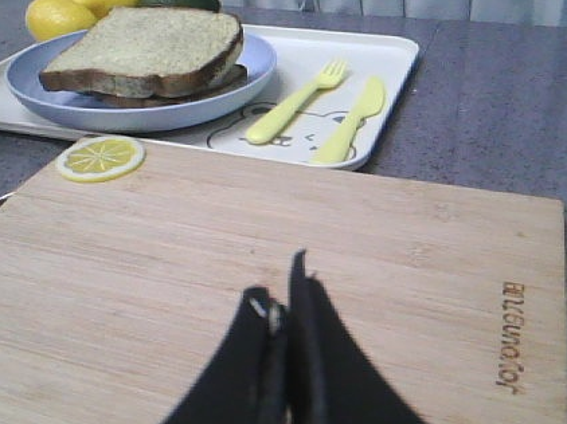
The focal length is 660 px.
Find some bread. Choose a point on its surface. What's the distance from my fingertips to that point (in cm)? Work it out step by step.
Where the fingertips would meet: at (289, 335), depth ≈ 11.7 cm
Bread: at (140, 51), depth ≈ 50.6 cm
Ahead = object depth − fingertip depth = 50.6 − 11.7 = 38.9 cm
Right of the fingertips ≈ -10.4 cm
Down from the fingertips ≈ -11.0 cm
Distance = √(ahead² + right² + down²) = √(38.9² + (-10.4)² + (-11.0)²) = 41.7 cm
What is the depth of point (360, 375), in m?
0.083
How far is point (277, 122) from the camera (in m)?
0.502
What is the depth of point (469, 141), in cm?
48.6
